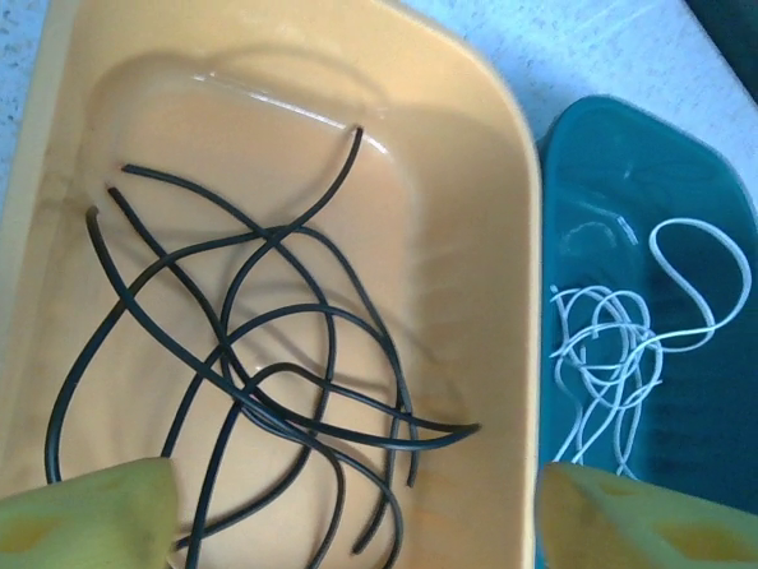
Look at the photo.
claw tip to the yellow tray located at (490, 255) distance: 5.1 inches
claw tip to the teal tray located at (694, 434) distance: 10.4 inches
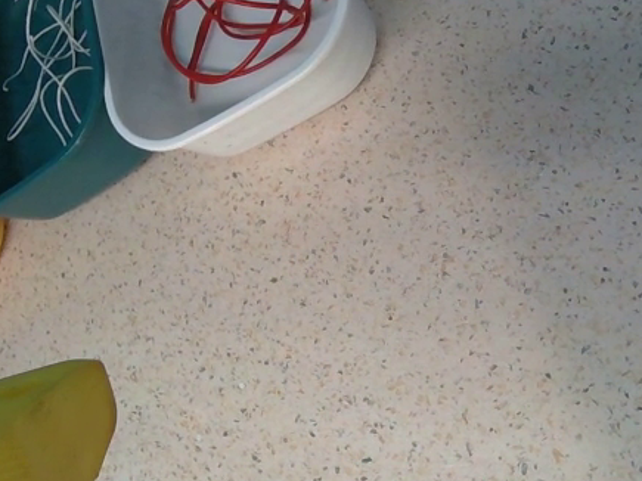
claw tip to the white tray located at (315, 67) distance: 8.5 inches
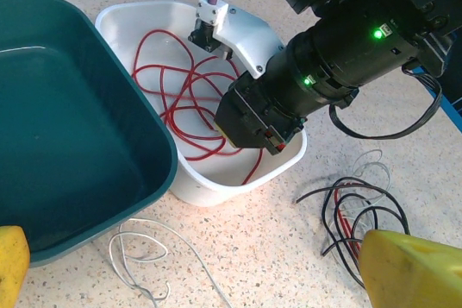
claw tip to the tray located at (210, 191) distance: 7.6 inches
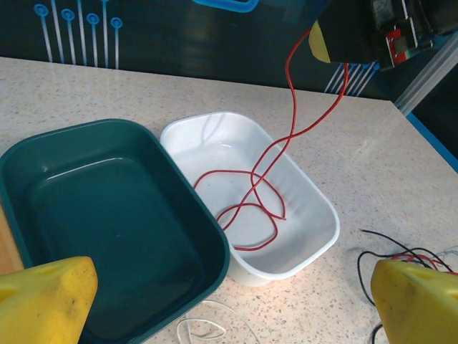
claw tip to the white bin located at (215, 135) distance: 14.4 inches
